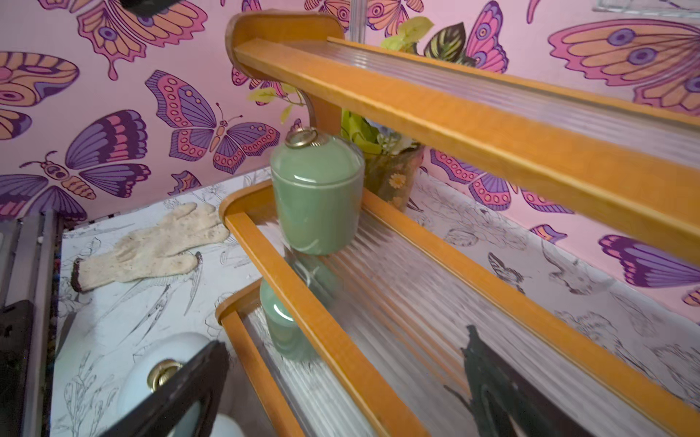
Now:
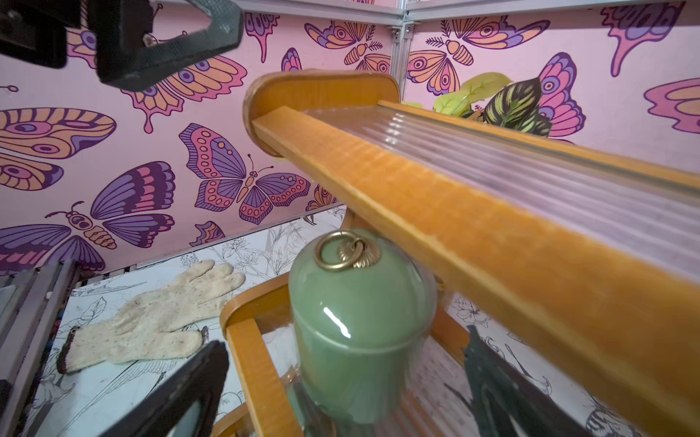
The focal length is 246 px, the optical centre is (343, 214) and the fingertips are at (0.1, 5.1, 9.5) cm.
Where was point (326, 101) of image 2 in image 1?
[286, 35]
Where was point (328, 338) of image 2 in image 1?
[301, 184]
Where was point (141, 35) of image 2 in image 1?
out of view
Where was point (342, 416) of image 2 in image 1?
[314, 250]
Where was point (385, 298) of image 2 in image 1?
[331, 161]
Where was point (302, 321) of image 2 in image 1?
[283, 179]
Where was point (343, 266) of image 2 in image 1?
[304, 144]
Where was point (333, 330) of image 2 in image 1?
[301, 182]
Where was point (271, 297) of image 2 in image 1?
[257, 196]
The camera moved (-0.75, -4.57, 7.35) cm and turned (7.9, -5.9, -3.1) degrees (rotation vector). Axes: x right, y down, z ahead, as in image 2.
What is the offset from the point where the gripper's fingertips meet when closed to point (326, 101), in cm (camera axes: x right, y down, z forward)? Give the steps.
In image 1: (286, 35)
Lens distortion: small, but non-square pixels can throw off triangulation
Estimated depth ≈ 14.6 cm
Right of the camera ≈ -1.1 cm
Down from the camera ≈ -6.3 cm
From the fingertips = (right, down, depth) - fingertips = (-1.1, -6.3, 14.6) - (0.1, 5.1, 9.5) = (-1.2, -11.4, 5.1) cm
Would the fingertips close on that exact spot? no
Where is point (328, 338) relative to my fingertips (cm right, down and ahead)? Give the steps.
In image 1: (301, 184)
Lens distortion: small, but non-square pixels can throw off triangulation
Estimated depth ≈ 10.6 cm
Right of the camera ≈ -0.7 cm
Down from the camera ≈ 5.0 cm
From the fingertips = (right, down, depth) - fingertips = (-0.7, 5.0, 10.6) - (0.1, 5.1, 9.5) = (-0.8, -0.1, 1.1) cm
Would the fingertips close on that exact spot? maybe
